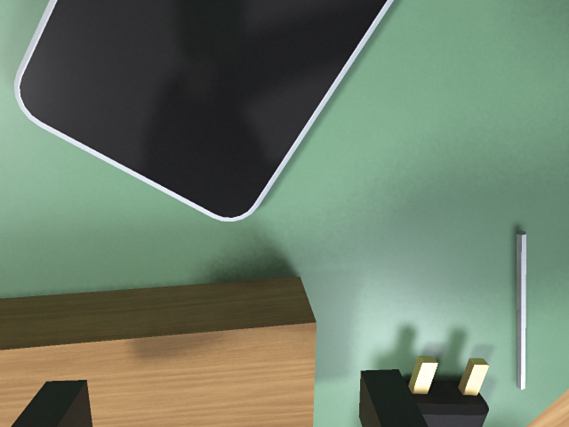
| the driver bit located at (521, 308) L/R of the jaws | right |
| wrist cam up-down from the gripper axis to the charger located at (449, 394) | down: 42 mm |
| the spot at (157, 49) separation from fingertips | 91 mm |
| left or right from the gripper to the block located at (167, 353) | left |
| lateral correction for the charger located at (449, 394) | right |
